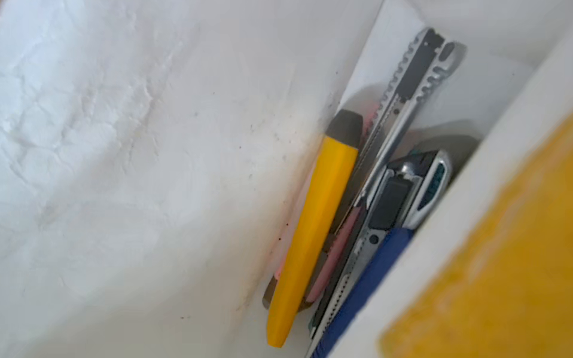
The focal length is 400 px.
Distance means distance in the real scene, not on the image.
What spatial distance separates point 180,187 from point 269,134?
0.058 m

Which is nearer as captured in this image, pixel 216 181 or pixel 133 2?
pixel 133 2

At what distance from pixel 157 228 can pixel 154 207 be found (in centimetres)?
1.4

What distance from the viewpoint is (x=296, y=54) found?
20.5 centimetres

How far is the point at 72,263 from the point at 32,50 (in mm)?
103

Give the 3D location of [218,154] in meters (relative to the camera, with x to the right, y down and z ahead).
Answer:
(-0.037, -0.011, 0.212)

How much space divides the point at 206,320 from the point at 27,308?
0.430 ft

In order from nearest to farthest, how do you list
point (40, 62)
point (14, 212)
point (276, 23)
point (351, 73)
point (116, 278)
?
point (40, 62)
point (14, 212)
point (276, 23)
point (116, 278)
point (351, 73)

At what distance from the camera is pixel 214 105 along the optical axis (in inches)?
7.48

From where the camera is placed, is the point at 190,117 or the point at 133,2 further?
the point at 190,117

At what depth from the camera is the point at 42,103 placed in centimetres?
12.7

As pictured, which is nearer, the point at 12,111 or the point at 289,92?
the point at 12,111

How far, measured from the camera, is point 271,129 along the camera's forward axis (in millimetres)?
230

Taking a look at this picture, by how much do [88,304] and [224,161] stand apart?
0.332 ft

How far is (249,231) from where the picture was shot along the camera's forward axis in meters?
0.263

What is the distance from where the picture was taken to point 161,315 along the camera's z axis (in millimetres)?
252

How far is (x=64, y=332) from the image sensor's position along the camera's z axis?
0.667 ft

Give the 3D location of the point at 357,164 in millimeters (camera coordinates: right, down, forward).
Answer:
(44, -8, 254)

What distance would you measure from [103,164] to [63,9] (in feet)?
0.204

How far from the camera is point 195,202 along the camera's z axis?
219 millimetres

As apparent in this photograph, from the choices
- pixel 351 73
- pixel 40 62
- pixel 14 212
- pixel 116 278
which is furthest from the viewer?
pixel 351 73

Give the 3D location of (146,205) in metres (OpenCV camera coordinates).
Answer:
(-0.071, 0.013, 0.197)

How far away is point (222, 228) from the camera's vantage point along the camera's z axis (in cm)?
24.3
